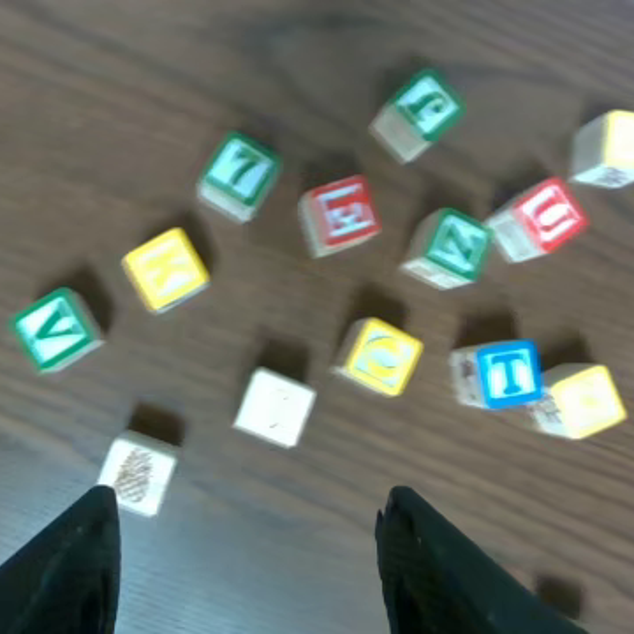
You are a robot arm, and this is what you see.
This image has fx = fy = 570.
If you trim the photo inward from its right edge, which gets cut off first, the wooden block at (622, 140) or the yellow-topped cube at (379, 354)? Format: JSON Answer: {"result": "the wooden block"}
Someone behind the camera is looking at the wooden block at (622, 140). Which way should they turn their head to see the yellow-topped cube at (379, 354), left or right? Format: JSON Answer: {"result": "left"}
